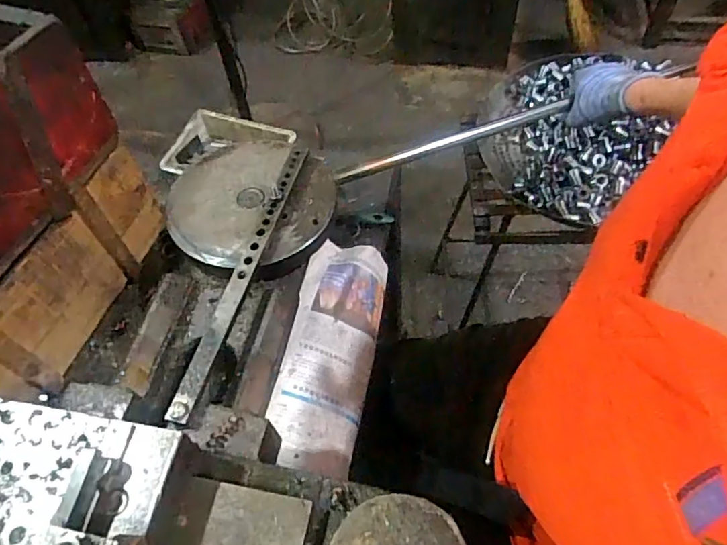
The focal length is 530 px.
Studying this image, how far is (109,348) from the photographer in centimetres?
67.2

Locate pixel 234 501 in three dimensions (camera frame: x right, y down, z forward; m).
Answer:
(-0.100, 0.178, 0.412)

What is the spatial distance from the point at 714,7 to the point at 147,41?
2.354 m

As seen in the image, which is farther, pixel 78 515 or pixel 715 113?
pixel 78 515

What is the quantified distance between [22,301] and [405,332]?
103.6 centimetres

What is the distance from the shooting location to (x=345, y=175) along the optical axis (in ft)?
2.067

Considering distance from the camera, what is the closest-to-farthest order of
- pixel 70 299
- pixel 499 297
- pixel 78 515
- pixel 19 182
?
1. pixel 78 515
2. pixel 19 182
3. pixel 70 299
4. pixel 499 297

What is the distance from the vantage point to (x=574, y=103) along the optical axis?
2.252 ft

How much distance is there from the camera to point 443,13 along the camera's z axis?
2018 mm

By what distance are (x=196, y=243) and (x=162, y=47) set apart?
82.62 inches

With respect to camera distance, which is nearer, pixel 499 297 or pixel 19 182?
pixel 19 182

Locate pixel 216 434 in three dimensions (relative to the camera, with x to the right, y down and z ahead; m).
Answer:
(-0.126, 0.139, 0.455)

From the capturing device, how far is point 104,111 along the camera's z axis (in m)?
0.603

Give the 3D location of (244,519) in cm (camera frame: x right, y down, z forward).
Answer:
(-9.1, 18.8, 40.3)

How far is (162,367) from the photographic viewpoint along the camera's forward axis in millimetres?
543

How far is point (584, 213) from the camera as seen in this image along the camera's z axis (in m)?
0.787

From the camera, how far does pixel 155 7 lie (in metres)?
2.248

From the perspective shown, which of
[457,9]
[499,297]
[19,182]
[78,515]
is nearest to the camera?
[78,515]

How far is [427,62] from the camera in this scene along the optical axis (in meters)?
2.157

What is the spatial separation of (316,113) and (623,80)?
1500 millimetres

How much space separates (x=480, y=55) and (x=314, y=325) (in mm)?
1876

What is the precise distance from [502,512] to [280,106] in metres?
1.808

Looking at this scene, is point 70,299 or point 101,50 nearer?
point 70,299
